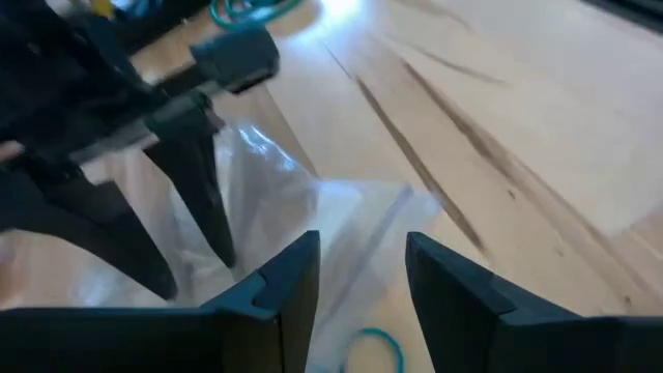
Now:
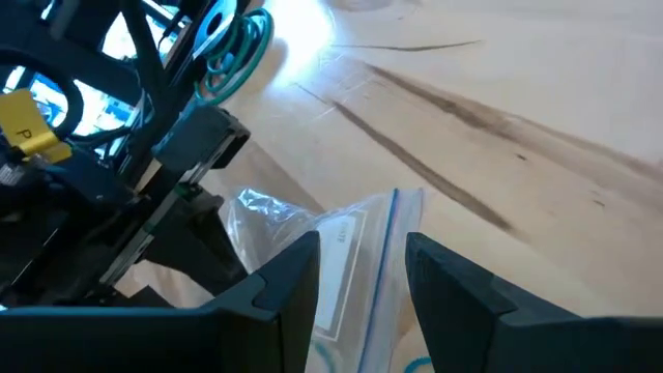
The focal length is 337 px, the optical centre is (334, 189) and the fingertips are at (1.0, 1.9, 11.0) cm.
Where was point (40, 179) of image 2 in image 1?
[68, 22]
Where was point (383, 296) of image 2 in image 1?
[360, 281]
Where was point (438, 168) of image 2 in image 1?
[439, 178]
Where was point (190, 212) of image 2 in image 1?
[202, 125]
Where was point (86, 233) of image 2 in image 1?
[86, 100]
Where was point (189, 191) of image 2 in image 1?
[204, 103]
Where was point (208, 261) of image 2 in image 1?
[200, 179]
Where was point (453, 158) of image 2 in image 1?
[454, 173]
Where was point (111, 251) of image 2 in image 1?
[100, 128]
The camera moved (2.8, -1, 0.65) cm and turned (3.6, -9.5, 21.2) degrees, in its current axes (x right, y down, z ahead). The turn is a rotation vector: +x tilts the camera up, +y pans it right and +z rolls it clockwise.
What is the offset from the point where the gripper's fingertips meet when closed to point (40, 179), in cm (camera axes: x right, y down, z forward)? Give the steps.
In image 1: (68, 22)
Lens distortion: small
With the camera's turn undone = (68, 22) rotated by (-3.6, 9.5, -21.2) degrees = (120, 147)
Parallax in x = 120 - 40 = 80 px
Pixels from centre = 120 - 334 = -214 px
Depth = (focal length * move right - pixels from centre * move ahead) / parallax = (337 * 2.8 - (-214) * 0.65) / 80 = (943.6 - (-139.1)) / 80 = 1082.7 / 80 = 13.5 cm
Right of the camera: about -12.0 cm
Down from the camera: about -0.4 cm
From the fingertips = (right, down, depth) - fingertips = (-12.0, -0.4, 13.5) - (1.0, 1.9, 11.0) = (-13.0, -2.3, 2.5) cm
Between the fingers? no
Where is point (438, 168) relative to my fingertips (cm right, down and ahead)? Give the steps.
In image 1: (439, 178)
Lens distortion: small
With the camera's turn undone = (439, 178) rotated by (-3.6, 9.5, -21.2) degrees = (494, 148)
Parallax in x = 494 - 438 = 56 px
Pixels from centre = 494 - 334 = 160 px
Depth = (focal length * move right - pixels from centre * move ahead) / parallax = (337 * 2.8 - 160 * 0.65) / 56 = (943.6 - 104) / 56 = 839.6 / 56 = 15.0 cm
Right of the camera = (x - centre x) * depth / focal length = (438 - 334) * 15.0 / 337 = 4.6 cm
Down from the camera = (y - centre y) * depth / focal length = (168 - 189) * 15.0 / 337 = -0.9 cm
From the fingertips = (right, down, depth) - fingertips = (4.6, -0.9, 15.0) - (1.0, 1.9, 11.0) = (3.6, -2.8, 4.0) cm
Between the fingers? no
